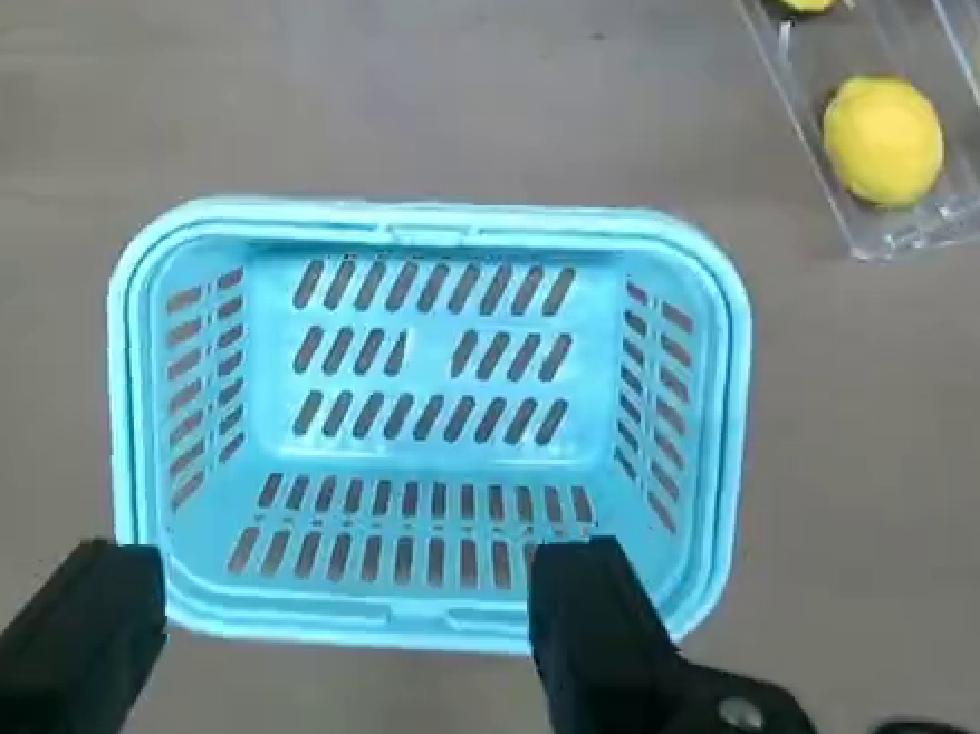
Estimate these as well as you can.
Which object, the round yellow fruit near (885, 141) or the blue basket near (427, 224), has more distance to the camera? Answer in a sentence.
Ranking the round yellow fruit near (885, 141) and the blue basket near (427, 224) by depth, the farther comes out as the round yellow fruit.
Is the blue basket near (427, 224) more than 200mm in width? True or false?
True
